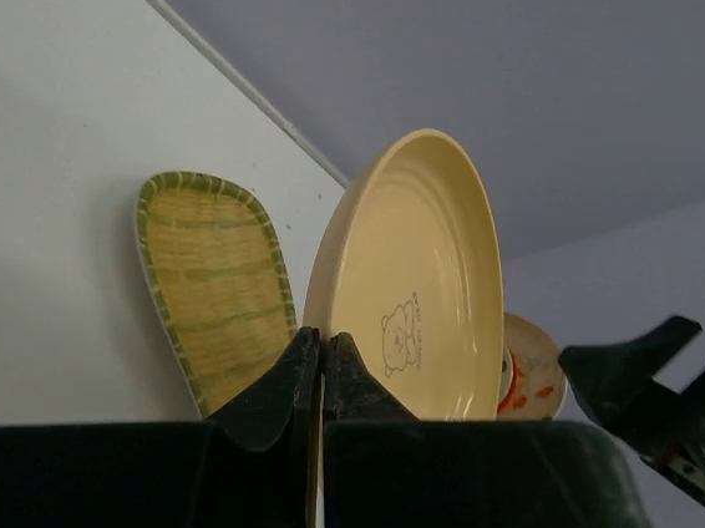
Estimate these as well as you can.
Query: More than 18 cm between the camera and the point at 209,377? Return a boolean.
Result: True
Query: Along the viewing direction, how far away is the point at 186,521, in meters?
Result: Around 0.031 m
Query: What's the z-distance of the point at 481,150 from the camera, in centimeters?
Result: Around 73.4 cm
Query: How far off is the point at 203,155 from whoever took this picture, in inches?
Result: Around 18.9 in
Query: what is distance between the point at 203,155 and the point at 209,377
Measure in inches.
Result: Around 9.0 in
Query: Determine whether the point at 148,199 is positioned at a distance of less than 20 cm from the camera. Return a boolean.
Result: False
